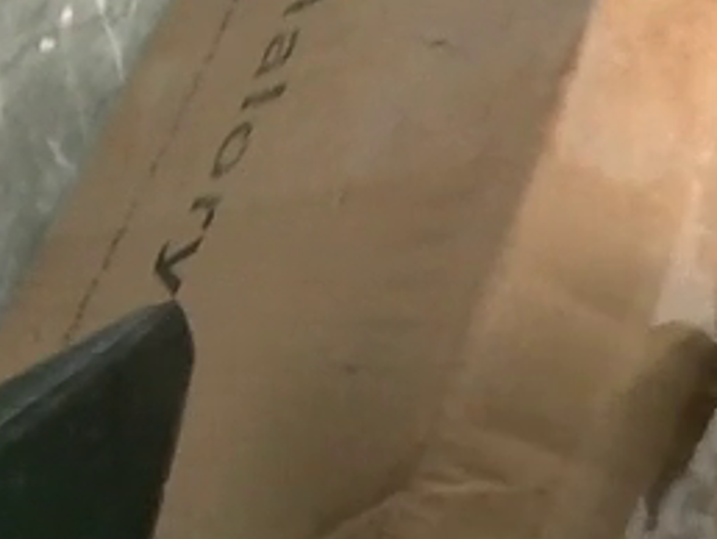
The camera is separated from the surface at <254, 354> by 16.9 centimeters.
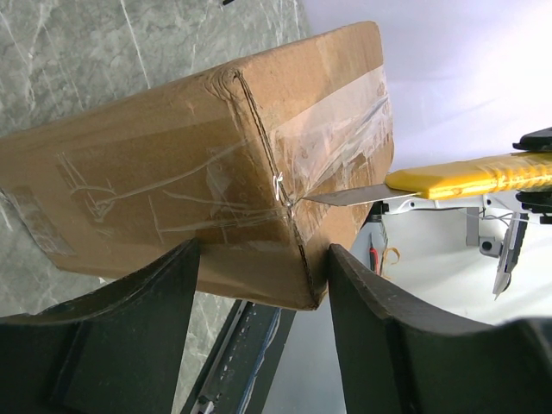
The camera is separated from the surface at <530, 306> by 114.7 centimeters.
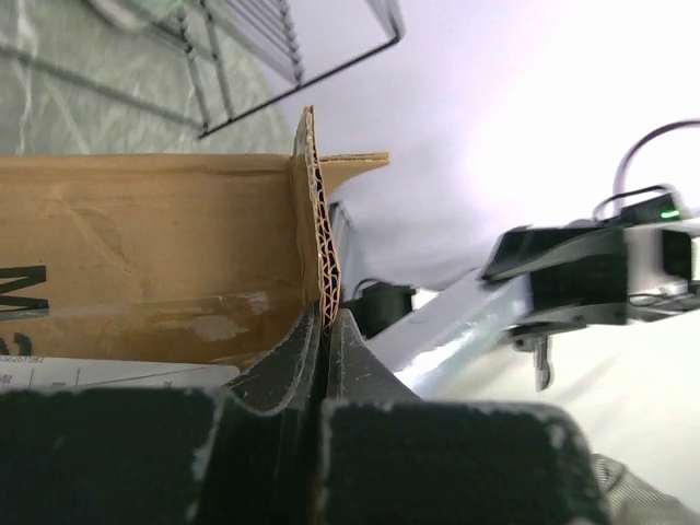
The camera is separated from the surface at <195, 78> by 52.3 centimeters.
